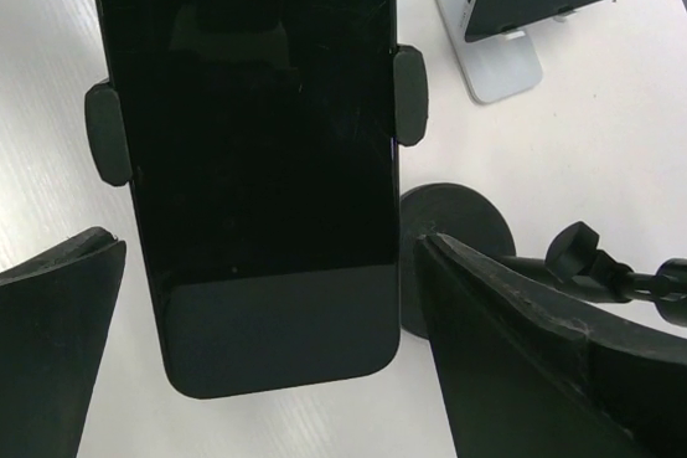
Question: To drag the white folding stand seen at (x=501, y=66) toward the centre of the photo, which way should it be pulled, left or right? Format: JSON
Answer: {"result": "left"}

Question: Is the white folding stand seen at (x=501, y=66) closest to the right or left edge of the photo? Format: JSON
Answer: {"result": "right"}

